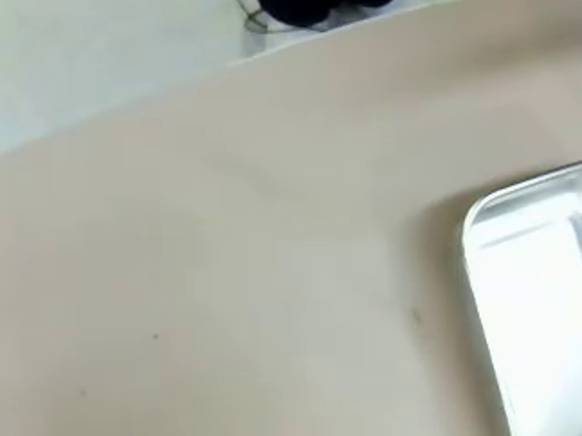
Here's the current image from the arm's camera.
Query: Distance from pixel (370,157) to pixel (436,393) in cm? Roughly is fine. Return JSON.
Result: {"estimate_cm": 14}
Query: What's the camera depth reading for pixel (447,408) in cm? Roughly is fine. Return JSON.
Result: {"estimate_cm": 36}
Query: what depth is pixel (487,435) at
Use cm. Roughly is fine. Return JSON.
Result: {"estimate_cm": 36}
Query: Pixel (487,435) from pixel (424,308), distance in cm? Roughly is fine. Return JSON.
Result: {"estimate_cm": 8}
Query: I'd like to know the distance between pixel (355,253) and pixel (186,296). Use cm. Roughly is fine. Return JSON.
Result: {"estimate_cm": 10}
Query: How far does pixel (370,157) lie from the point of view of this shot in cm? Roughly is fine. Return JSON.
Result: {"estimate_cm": 37}
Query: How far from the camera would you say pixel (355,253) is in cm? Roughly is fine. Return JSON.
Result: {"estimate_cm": 36}
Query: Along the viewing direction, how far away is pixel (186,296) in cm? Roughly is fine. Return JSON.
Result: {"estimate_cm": 35}
